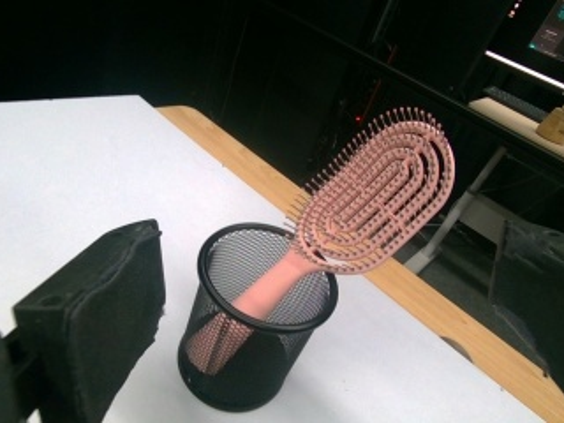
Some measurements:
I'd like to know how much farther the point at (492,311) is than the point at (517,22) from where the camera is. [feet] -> 1.1 feet
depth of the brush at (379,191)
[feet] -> 0.9 feet
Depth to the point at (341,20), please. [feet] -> 5.0 feet
